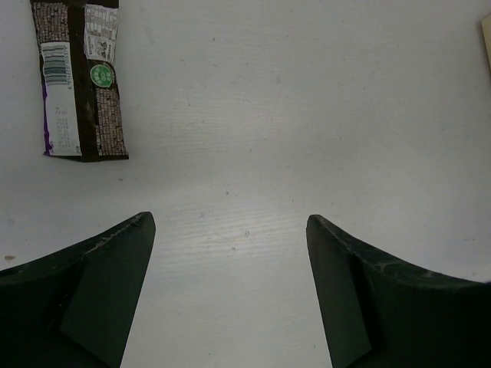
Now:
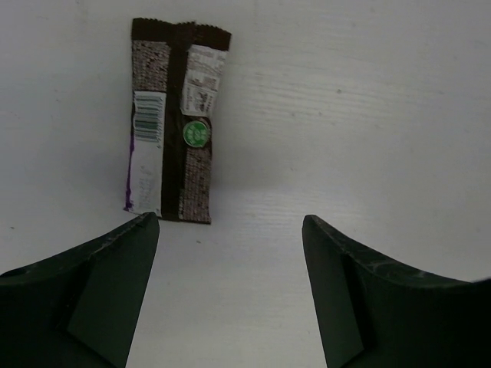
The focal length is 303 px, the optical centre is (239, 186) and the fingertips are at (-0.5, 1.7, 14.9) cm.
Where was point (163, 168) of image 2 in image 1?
[77, 107]
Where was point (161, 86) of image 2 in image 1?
[64, 36]
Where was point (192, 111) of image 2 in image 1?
[95, 56]
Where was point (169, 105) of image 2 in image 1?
[74, 51]
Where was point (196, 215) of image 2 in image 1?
[113, 149]
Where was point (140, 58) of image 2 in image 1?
[41, 16]
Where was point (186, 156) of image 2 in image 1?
[95, 95]
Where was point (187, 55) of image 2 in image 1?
[83, 10]
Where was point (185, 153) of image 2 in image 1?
[95, 93]
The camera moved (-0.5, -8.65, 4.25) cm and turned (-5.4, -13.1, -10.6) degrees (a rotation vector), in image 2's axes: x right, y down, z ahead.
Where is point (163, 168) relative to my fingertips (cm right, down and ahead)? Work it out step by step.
Same point in image 1: (77, 107)
Lens distortion: small
Corrected for the turn = (77, 107) rotated by (5.4, 13.1, 10.6) degrees = (172, 63)
Disparity in y = 63 − 168 = -105 px
Pixels from centre = 63 − 186 = -123 px
Depth = (focal length × move down − pixels from centre × move ahead) / disparity = (303 × (-8.65) − (-123) × 4.25) / (-105) = (-2620.95 − (-522.75)) / (-105) = -2098.2 / (-105) = 20.0 cm
Right of the camera = (x − centre x) × depth / focal length = (163 − 239) × 20.0 / 303 = -5.0 cm
Down from the camera = (y − centre y) × depth / focal length = (168 − 186) × 20.0 / 303 = -1.2 cm
From the fingertips = (right, down, depth) − fingertips = (-5.0, -1.2, 20.0) − (-0.5, 1.7, 14.9) = (-4.5, -2.9, 5.1) cm
Between the fingers? no
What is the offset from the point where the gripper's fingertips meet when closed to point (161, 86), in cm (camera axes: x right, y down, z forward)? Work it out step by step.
Same point in image 1: (64, 36)
Lens distortion: small
Corrected for the turn = (64, 36) rotated by (5.4, 13.1, 10.6) degrees = (171, -9)
Disparity in y = -9 − 86 = -95 px
Pixels from centre = -9 − 186 = -195 px
Depth = (focal length × move down − pixels from centre × move ahead) / disparity = (303 × (-8.65) − (-195) × 4.25) / (-95) = (-2620.95 − (-828.75)) / (-95) = -1792.2 / (-95) = 18.9 cm
Right of the camera = (x − centre x) × depth / focal length = (161 − 239) × 18.9 / 303 = -4.9 cm
Down from the camera = (y − centre y) × depth / focal length = (86 − 186) × 18.9 / 303 = -6.2 cm
From the fingertips = (right, down, depth) − fingertips = (-4.9, -6.2, 18.9) − (-0.5, 1.7, 14.9) = (-4.4, -7.9, 4.0) cm
Between the fingers? no
